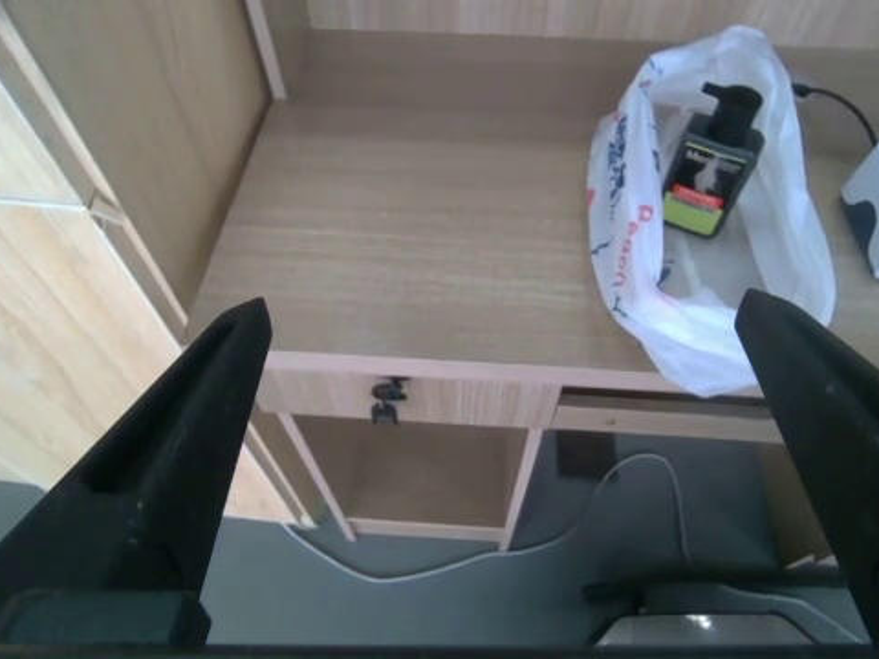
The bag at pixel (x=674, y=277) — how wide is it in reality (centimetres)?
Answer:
Something like 16.9cm.
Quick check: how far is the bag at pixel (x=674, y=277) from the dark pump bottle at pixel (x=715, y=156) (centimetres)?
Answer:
Around 10.4cm, point to point.
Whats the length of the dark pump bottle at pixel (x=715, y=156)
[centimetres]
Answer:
I'd guess 12.9cm.
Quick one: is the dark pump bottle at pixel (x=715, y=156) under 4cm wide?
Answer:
nope
